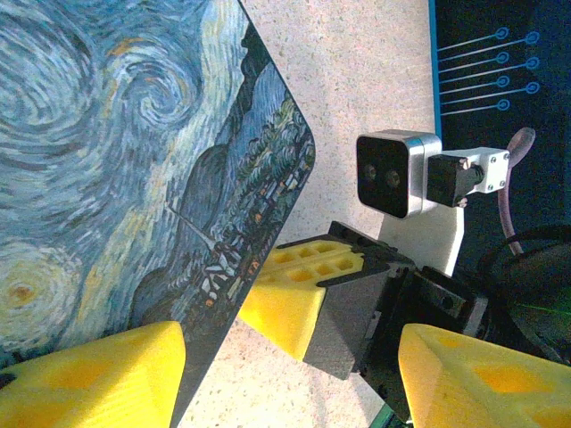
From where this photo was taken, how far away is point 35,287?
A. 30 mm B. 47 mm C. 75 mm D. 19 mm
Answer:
C. 75 mm
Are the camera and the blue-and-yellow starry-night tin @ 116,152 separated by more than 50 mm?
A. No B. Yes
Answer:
B. Yes
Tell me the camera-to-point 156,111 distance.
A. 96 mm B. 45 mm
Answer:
A. 96 mm
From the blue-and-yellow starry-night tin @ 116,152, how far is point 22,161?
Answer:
20 mm
